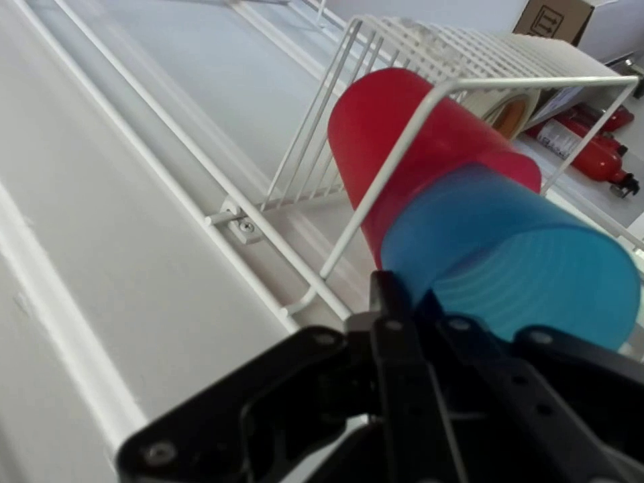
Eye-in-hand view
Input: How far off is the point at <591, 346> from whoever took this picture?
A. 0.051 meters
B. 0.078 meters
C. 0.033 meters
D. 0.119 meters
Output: D
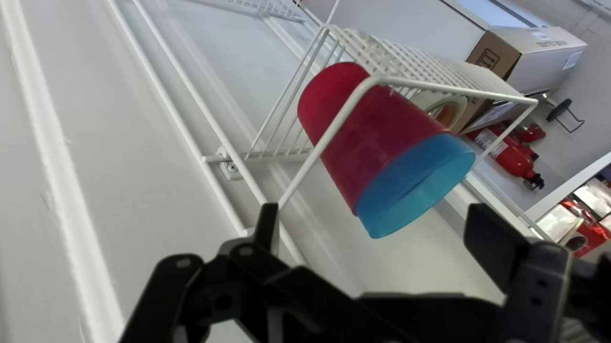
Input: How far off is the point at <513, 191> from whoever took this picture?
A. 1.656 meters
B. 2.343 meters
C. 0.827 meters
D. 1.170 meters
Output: D
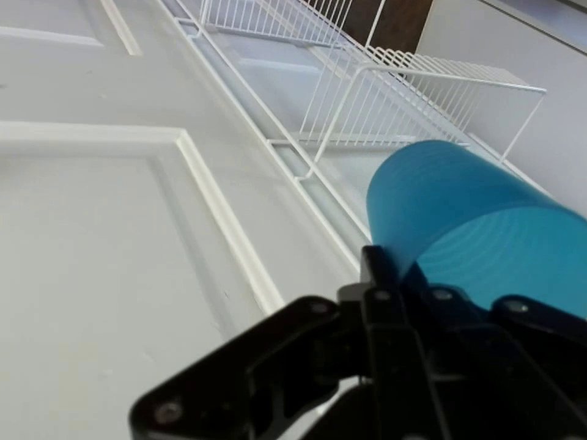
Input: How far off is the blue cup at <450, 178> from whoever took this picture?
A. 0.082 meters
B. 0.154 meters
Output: B
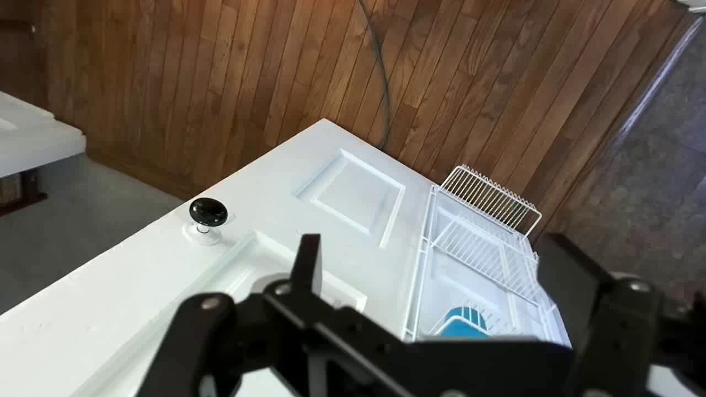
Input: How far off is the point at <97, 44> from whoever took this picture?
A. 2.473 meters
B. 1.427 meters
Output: B
